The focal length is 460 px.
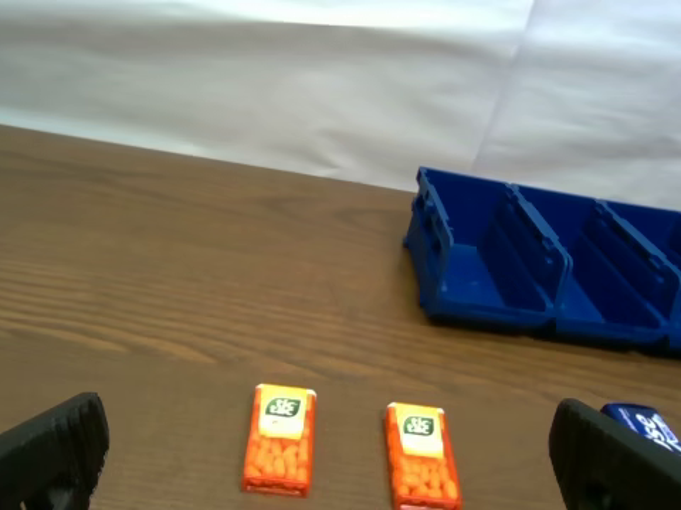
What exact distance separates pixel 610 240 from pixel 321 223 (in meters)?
0.290

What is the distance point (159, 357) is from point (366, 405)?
0.472ft

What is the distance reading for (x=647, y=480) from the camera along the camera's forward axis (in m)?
0.067

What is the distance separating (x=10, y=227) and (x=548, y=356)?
479 mm

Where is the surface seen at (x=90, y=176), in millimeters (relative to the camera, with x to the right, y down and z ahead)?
(-279, -88, 498)

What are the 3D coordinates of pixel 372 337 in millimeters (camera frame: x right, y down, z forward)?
(25, 66, 368)

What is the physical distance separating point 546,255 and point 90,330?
359mm

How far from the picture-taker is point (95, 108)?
56.0 cm

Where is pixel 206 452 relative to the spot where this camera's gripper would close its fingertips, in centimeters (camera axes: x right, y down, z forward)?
(-7.2, 7.6, 16.0)

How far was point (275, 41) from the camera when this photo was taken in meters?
0.523

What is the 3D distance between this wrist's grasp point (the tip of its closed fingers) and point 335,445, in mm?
199

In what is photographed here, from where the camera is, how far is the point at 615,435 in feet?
0.252

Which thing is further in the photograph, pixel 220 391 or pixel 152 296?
pixel 152 296

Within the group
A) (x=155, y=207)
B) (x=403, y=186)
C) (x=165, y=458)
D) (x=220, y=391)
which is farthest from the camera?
(x=403, y=186)

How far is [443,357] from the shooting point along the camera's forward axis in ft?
1.196

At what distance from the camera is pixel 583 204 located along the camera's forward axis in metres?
0.500

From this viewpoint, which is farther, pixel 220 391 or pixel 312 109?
pixel 312 109

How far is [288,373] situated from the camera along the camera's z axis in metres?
0.318

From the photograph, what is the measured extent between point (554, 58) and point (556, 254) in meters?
0.285

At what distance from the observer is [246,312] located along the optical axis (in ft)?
1.189

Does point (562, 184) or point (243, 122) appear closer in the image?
point (243, 122)

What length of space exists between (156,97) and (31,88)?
15.6 centimetres

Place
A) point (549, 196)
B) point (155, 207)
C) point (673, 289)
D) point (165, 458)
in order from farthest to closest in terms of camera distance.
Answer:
1. point (549, 196)
2. point (155, 207)
3. point (673, 289)
4. point (165, 458)

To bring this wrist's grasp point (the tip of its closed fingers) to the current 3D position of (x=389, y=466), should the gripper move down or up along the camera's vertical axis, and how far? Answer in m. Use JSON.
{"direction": "down", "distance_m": 0.089}

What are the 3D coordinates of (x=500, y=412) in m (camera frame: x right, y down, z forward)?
(0.112, 0.111, 0.327)

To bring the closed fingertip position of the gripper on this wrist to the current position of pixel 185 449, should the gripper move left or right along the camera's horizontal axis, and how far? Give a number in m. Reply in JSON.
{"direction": "left", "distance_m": 0.084}

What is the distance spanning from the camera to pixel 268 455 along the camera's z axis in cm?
25.2
